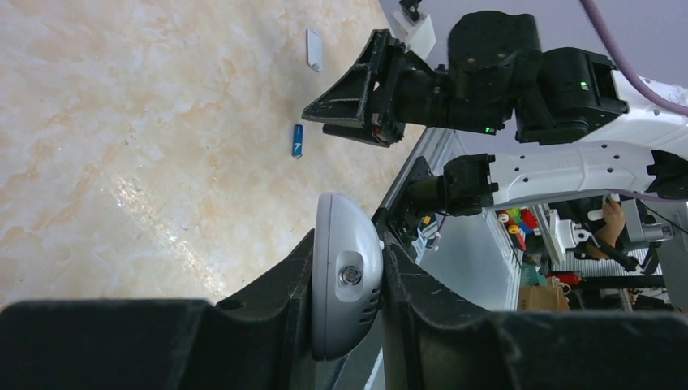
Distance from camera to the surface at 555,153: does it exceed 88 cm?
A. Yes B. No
B

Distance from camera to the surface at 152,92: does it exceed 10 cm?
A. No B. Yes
B

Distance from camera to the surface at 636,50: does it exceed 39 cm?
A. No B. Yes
B

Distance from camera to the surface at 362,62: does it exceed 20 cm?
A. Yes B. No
A

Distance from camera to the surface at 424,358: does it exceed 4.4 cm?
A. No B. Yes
B

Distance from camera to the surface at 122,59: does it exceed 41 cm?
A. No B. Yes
A

